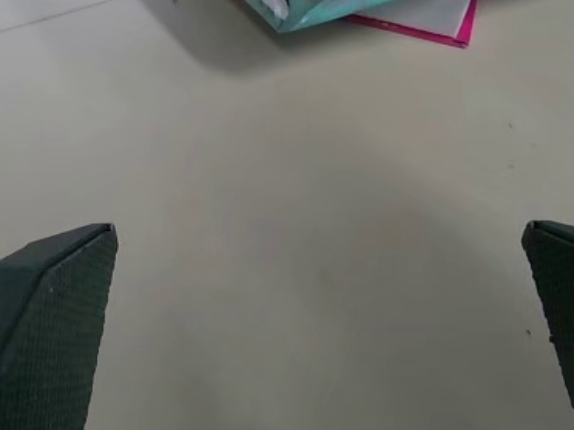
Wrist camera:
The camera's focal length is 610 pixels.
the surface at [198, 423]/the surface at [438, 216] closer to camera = surface at [198, 423]
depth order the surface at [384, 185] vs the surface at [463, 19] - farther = surface at [463, 19]
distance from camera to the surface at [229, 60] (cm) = 25
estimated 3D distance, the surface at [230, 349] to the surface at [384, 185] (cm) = 9
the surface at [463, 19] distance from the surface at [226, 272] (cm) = 20
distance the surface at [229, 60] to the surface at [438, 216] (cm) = 11
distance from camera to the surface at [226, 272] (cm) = 17
